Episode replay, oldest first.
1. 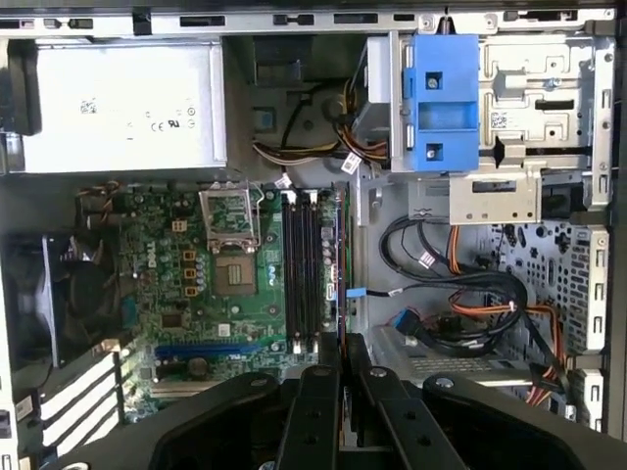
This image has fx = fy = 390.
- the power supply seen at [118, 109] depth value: 10 inches
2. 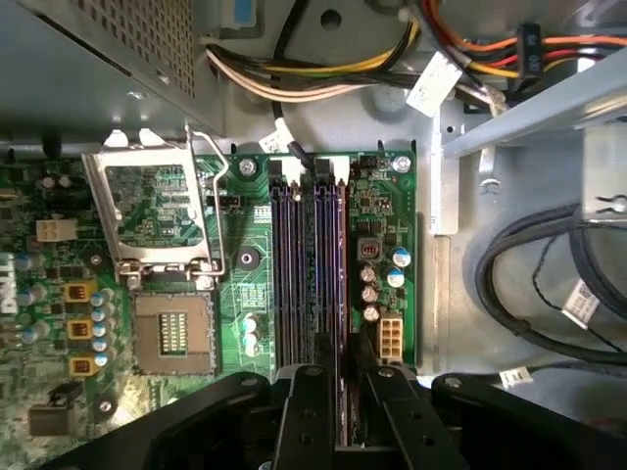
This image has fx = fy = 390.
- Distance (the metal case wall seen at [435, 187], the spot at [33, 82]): 6 inches
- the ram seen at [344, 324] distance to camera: 7 inches
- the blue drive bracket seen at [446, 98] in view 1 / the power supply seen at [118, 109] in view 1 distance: 8 inches
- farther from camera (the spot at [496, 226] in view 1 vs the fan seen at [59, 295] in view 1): the spot at [496, 226] in view 1
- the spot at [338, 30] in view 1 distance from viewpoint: 9 inches
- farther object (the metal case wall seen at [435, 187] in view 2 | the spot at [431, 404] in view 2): the metal case wall seen at [435, 187] in view 2
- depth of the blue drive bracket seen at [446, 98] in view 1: 9 inches
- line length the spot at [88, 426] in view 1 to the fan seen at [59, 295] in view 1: 6 inches
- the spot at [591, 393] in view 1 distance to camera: 10 inches
